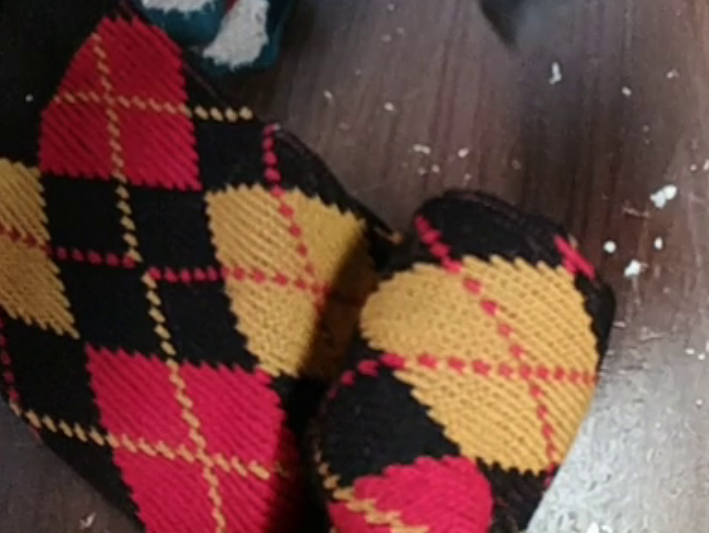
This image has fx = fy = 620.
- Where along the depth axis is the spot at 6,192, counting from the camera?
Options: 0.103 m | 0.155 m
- 0.103 m
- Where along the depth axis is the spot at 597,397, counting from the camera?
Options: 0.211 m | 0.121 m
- 0.121 m
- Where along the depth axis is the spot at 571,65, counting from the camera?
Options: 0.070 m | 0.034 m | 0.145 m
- 0.145 m
